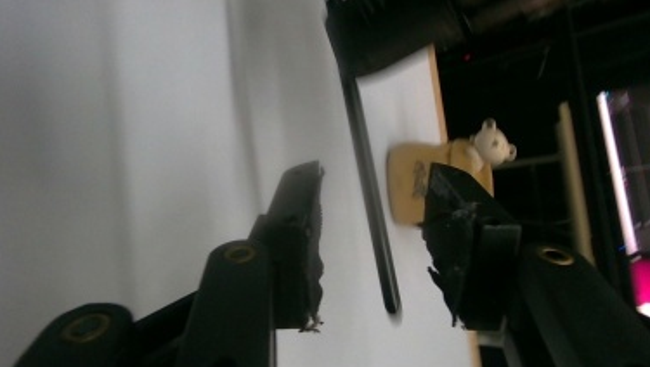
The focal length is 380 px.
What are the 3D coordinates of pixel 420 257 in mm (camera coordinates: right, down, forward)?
(97, 75, 381)

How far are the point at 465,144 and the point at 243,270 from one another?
27.6 cm

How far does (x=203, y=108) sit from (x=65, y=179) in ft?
0.23

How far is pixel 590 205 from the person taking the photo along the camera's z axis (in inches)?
38.13

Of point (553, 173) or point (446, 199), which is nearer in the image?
point (446, 199)

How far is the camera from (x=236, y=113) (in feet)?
0.68

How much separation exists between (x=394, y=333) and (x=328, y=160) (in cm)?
16.1

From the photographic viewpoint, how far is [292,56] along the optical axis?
9.89 inches

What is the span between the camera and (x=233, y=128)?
20.5cm

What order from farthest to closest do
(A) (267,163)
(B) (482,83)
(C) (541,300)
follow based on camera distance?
(B) (482,83) > (A) (267,163) > (C) (541,300)

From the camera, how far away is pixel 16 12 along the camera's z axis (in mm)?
133

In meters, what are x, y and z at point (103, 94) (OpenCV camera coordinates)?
(-0.089, -0.036, 0.153)

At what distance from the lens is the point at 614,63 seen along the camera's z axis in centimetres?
148.0

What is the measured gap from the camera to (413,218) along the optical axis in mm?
329

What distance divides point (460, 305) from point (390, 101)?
0.31m

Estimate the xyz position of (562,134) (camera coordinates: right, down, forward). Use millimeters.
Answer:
(742, -154, 1146)

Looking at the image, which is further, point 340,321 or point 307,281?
point 340,321

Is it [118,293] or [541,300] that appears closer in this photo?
[541,300]

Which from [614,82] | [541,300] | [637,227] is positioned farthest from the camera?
[614,82]

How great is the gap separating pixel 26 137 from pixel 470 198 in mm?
145

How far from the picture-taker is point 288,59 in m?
0.25

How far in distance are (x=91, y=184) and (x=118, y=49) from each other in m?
0.06

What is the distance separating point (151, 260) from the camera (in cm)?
16.2
